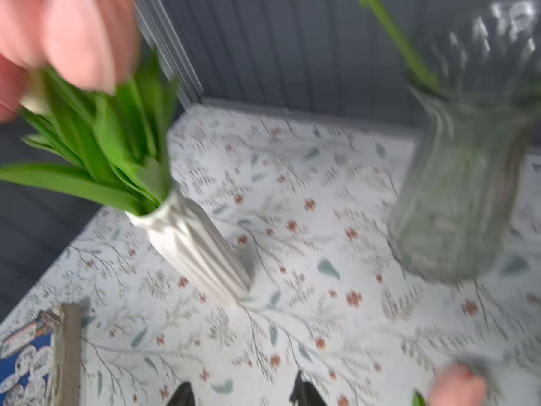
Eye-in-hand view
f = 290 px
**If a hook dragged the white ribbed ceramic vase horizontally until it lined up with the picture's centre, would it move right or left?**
right

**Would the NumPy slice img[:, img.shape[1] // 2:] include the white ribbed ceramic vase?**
no

